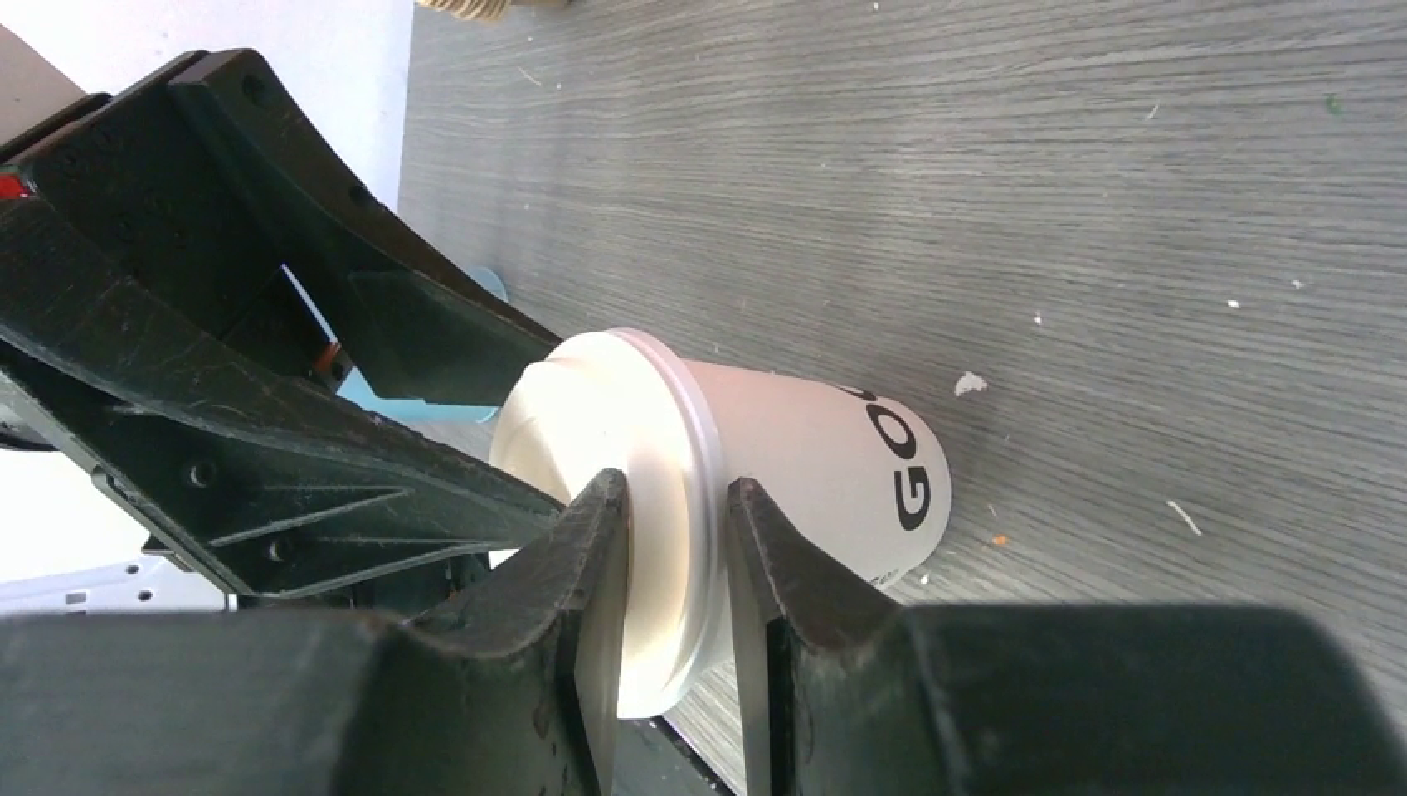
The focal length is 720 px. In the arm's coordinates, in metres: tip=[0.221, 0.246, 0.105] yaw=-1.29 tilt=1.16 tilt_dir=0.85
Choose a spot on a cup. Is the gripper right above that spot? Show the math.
Cup: at (647, 413)
Spot straight below the gripper: (830, 479)
Offset right in the image: about -0.002 m
Offset up in the image: about 0.017 m
Image right, in the arm's axes = (cos(yaw), sin(yaw)) = (cos(-1.29), sin(-1.29)) = (0.277, -0.961)
Image up, in the arm's axes = (-sin(yaw), cos(yaw)) = (0.961, 0.277)
Move = offset right * image right + offset up * image up = -0.002 * (0.277, -0.961) + 0.017 * (0.961, 0.277) = (0.016, 0.007) m
New position = tip + move = (0.221, 0.246) + (0.016, 0.007) = (0.237, 0.253) m
Length of the move = sqrt(0.016^2 + 0.007^2) = 0.017 m
Lined up (within 0.02 m)? 0.017 < 0.02, so yes
